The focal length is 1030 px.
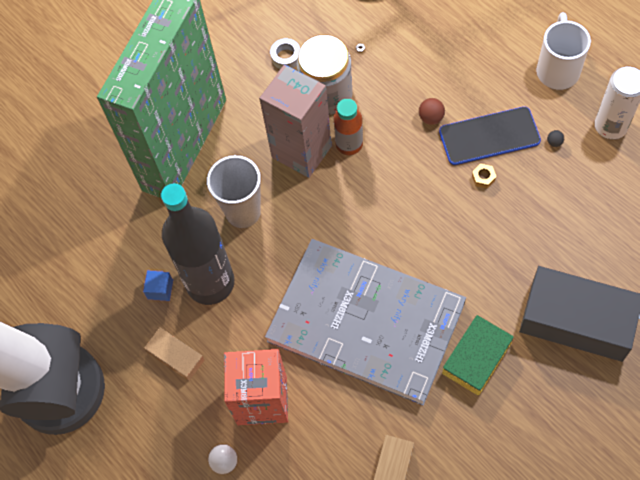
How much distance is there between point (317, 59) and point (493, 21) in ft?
1.121

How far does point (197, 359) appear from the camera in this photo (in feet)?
4.909

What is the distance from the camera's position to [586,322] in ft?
4.745

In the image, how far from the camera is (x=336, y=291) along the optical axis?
1.526 meters

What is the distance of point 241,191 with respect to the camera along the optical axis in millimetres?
1606

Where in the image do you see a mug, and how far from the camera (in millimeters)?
(564, 45), 1674 millimeters

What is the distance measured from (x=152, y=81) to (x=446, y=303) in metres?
0.528

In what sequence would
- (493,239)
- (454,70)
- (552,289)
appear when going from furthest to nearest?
(454,70)
(493,239)
(552,289)

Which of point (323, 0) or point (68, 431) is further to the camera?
point (323, 0)

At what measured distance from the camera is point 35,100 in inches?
67.75

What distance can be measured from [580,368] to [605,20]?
611mm

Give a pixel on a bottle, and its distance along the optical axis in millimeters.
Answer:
[348,127], 1569 millimeters

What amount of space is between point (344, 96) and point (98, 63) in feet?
1.421

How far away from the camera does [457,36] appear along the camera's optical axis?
172.5 centimetres

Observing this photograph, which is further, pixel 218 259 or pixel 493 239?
pixel 493 239

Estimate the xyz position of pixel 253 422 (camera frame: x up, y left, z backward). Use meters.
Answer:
(-0.260, 0.095, -1.465)

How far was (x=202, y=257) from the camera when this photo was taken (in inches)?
55.01

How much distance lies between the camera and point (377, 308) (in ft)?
4.959

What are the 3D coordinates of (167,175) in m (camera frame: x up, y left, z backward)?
(0.098, 0.233, -1.566)
